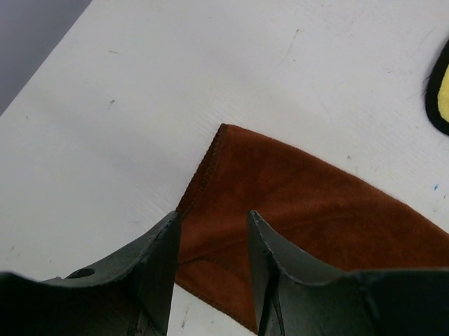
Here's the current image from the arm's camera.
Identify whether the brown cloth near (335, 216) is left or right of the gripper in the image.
right
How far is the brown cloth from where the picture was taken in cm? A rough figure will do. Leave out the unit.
23
